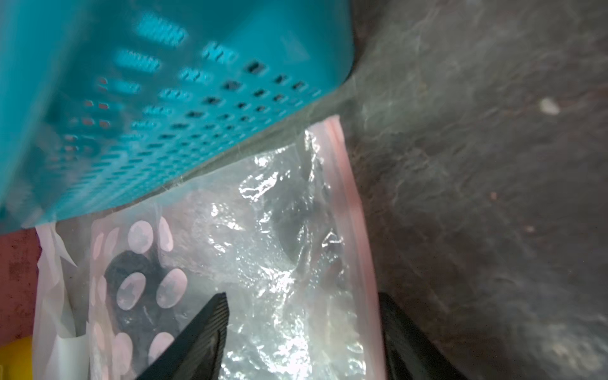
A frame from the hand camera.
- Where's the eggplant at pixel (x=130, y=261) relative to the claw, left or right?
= left
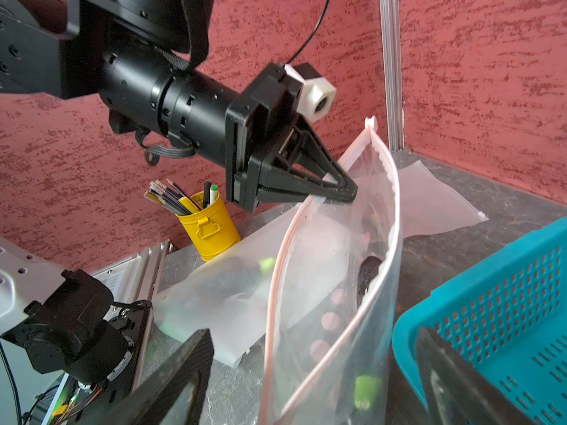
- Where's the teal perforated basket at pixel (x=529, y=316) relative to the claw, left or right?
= right
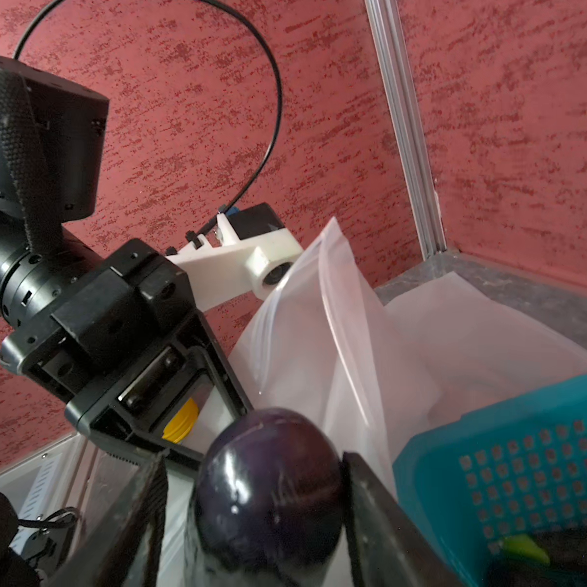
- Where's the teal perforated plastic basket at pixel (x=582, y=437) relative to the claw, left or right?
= right
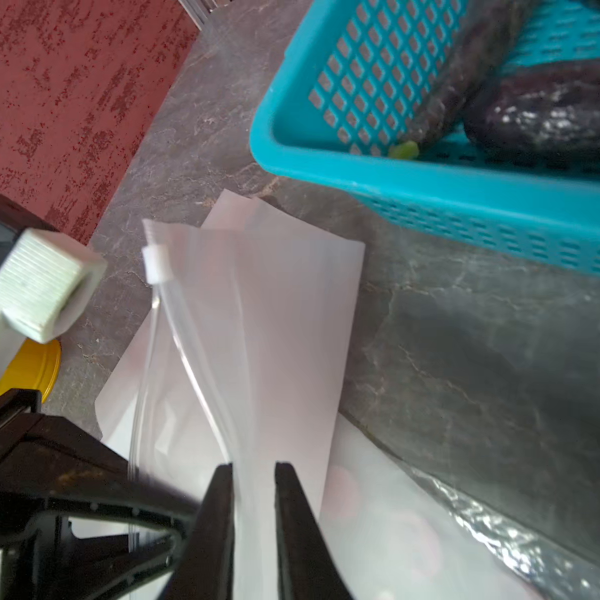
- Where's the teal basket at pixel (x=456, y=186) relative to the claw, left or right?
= right
